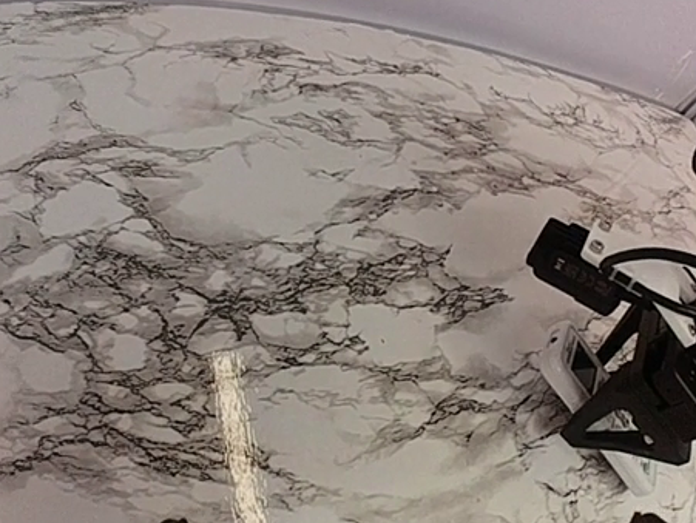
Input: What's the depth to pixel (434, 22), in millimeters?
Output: 557 millimeters
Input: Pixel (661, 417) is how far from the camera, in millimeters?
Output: 217 millimeters
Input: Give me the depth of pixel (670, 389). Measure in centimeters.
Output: 21 centimeters
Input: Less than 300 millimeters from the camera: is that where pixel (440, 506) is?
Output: yes
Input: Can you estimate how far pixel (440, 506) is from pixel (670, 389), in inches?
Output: 5 inches
